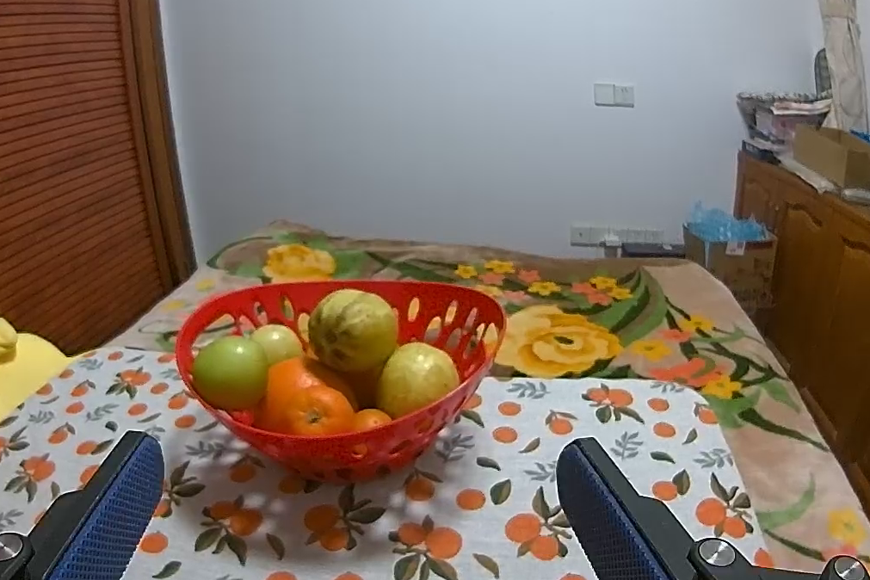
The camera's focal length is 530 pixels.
**Question:** Grasp planning: width of the large yellow-green fruit @ (353, 329)? Reply in plain English.
**Answer:** Roughly 61 mm.

**Question:** Which has the lower depth value, the large yellow-green fruit @ (353, 329) or the basket? Reply in plain English.
**Answer:** That would be the large yellow-green fruit.

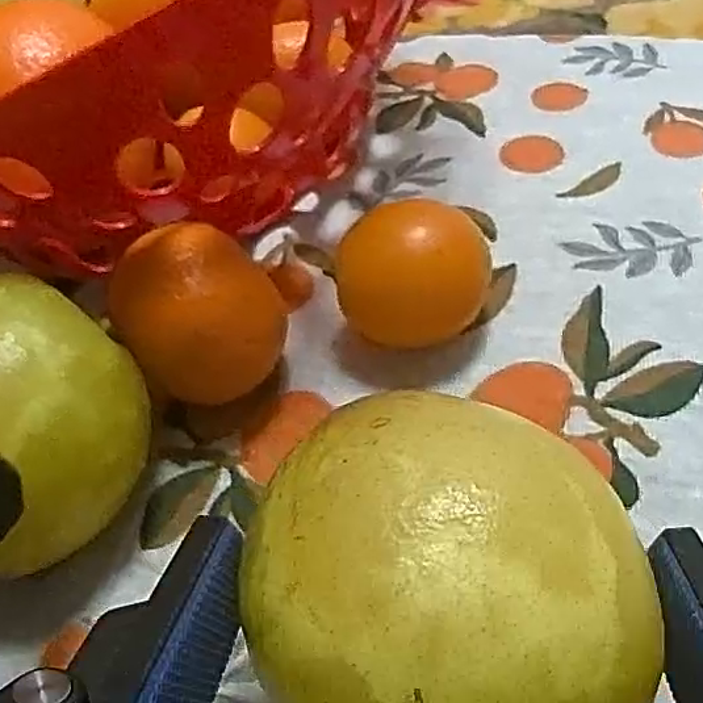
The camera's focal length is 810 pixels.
**Question:** Grasp planning: width of the tangerine @ (410, 267)? Reply in plain English.
**Answer:** Roughly 36 mm.

**Question:** Which has the lower depth value, the tangerine @ (410, 267) or the large yellow-green fruit @ (447, 588)? Reply in plain English.
**Answer:** That would be the large yellow-green fruit.

